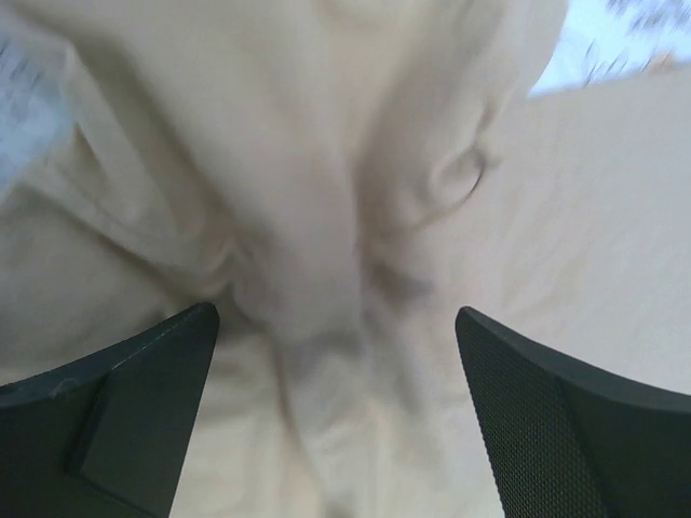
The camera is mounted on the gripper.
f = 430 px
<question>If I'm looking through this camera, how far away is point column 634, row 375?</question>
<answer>Maybe 25.9 cm.</answer>
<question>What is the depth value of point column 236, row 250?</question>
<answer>14.1 cm, roughly.</answer>
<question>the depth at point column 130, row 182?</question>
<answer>I'd say 12.4 cm.</answer>
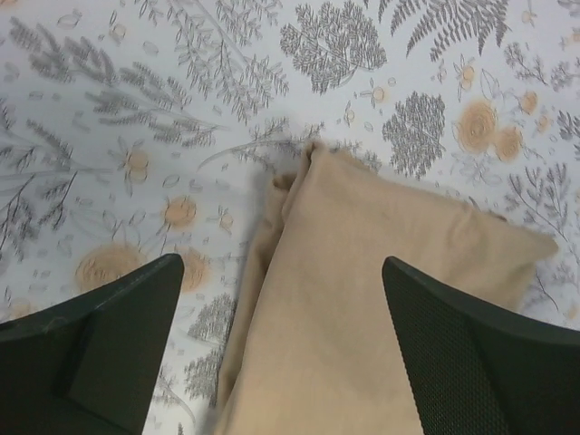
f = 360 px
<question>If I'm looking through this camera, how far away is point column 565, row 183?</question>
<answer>Maybe 33.6 cm.</answer>
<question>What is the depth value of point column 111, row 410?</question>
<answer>9.0 cm, roughly.</answer>
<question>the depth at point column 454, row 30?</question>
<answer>I'd say 25.2 cm.</answer>
